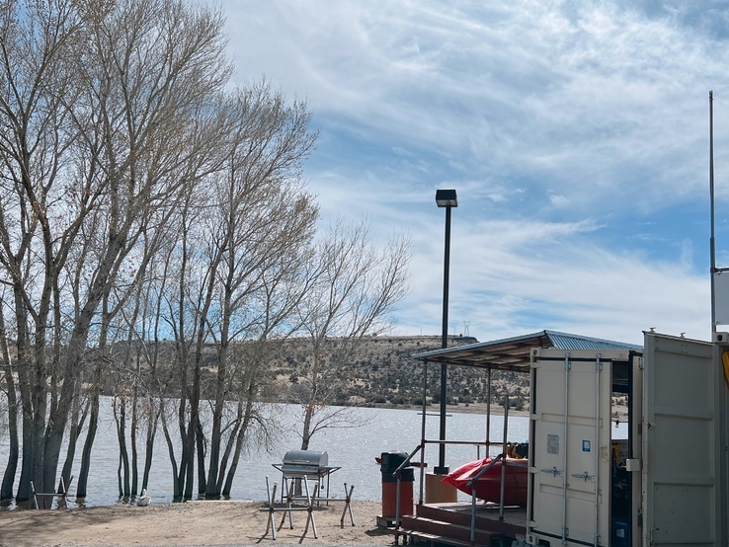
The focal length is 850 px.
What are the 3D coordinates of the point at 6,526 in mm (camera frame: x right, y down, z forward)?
(-6564, 4641, 15623)

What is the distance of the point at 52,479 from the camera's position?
20804 mm

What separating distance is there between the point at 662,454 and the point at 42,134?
628 inches

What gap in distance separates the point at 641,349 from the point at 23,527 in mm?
11525

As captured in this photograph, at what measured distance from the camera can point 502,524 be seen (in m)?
12.1

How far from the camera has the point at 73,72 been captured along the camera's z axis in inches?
786

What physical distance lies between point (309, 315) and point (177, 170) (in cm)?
1099

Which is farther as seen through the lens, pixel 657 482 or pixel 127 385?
pixel 127 385

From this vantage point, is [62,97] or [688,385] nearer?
[688,385]

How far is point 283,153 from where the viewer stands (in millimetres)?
27828

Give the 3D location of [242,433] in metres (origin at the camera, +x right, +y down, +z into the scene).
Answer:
(-4.33, 5.68, 30.32)

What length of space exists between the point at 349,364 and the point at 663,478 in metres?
25.0

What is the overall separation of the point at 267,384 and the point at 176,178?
10510 millimetres

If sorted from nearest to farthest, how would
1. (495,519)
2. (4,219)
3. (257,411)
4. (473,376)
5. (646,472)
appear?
(646,472) < (495,519) < (4,219) < (257,411) < (473,376)

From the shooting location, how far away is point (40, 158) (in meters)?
19.9

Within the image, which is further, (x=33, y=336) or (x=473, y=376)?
(x=473, y=376)

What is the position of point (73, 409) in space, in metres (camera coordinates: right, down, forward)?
(-7.51, 3.50, 21.95)

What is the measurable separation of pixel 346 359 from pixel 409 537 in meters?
19.6

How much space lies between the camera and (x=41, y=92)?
19545 millimetres

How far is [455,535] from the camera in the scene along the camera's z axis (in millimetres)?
12370

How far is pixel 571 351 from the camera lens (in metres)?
10.7

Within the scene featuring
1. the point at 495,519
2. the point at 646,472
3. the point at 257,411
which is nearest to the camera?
the point at 646,472

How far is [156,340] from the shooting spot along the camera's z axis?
1259 inches
